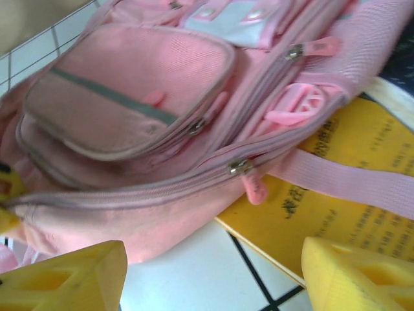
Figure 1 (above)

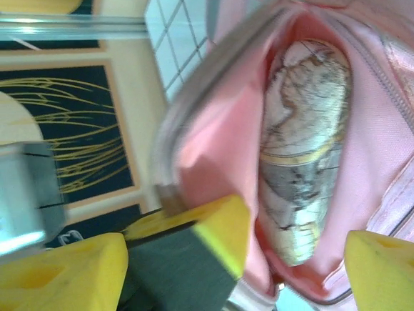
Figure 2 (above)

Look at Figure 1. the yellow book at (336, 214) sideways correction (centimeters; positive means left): -7.9
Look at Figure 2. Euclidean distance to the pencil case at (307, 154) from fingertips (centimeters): 8.3
